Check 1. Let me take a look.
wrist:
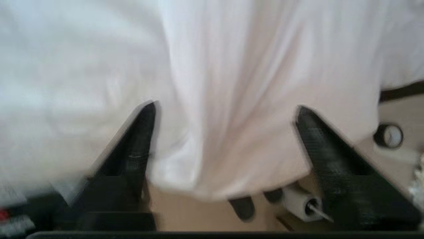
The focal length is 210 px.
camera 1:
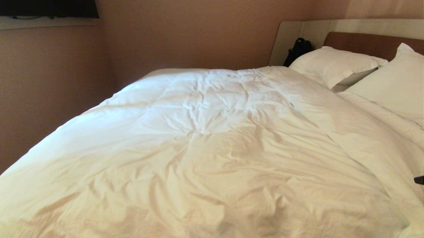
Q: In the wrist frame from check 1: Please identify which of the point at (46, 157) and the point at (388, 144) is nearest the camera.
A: the point at (46, 157)
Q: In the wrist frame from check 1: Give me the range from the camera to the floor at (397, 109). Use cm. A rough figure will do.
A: 47 cm
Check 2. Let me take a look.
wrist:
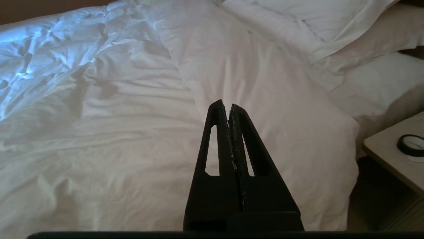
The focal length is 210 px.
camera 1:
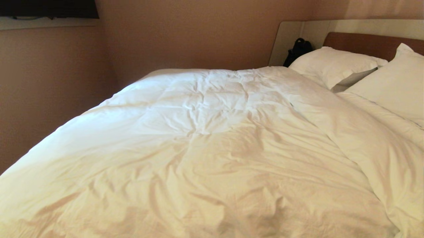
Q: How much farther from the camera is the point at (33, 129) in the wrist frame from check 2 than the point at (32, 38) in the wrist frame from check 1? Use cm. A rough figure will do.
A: 28 cm
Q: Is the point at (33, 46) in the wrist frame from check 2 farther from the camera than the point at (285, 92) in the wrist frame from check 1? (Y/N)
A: Y
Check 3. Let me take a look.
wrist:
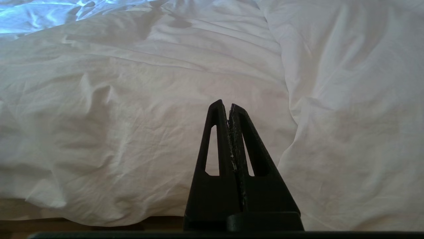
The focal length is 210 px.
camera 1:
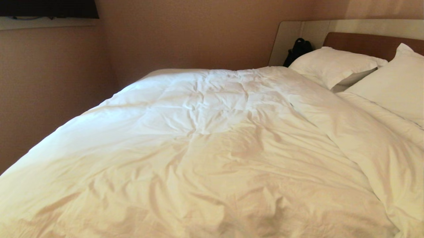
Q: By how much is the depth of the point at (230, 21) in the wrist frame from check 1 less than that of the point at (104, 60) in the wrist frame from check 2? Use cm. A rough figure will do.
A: 56 cm
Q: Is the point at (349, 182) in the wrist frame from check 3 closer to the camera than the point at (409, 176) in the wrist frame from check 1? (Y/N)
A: Y
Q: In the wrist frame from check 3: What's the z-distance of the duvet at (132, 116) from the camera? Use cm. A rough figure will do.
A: 33 cm
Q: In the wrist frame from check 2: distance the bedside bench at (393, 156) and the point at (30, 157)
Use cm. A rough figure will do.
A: 80 cm
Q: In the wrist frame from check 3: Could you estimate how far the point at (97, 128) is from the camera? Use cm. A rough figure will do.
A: 34 cm
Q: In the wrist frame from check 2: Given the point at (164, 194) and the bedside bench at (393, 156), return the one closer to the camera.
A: the point at (164, 194)
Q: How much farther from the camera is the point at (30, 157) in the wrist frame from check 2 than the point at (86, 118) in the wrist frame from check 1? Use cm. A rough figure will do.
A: 20 cm
